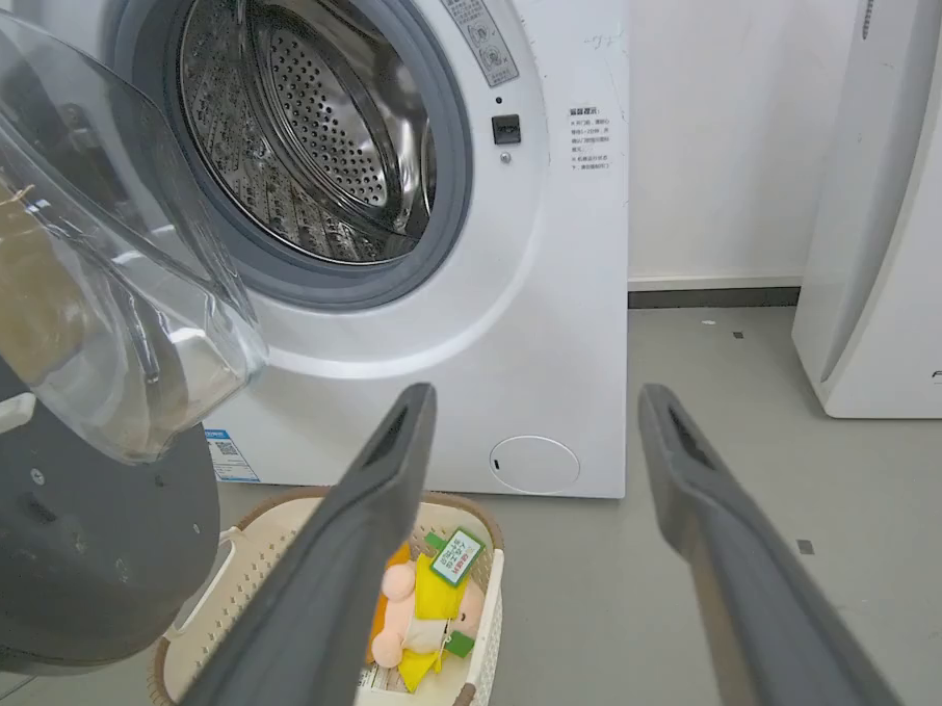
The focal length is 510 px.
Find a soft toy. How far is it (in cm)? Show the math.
Pixel: (434, 609)
Endpoints: (379, 664), (447, 582)
Size in pixels = sqrt((447 - 379)^2 + (664 - 582)^2) = 107 px
Actual size ≈ 10.5 cm
Depth = focal length * actual size / size in pixels = 510 * 10.5 / 107 = 50.0 cm
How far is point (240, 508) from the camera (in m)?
0.759
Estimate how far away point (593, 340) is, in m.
0.513
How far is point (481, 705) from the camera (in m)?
0.446
